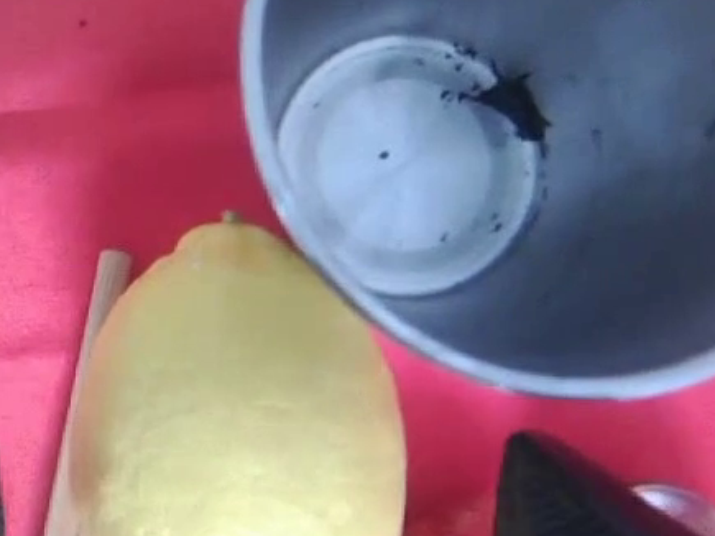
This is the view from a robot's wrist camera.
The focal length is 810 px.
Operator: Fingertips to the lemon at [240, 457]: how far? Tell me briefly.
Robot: I estimate 0.009 meters.
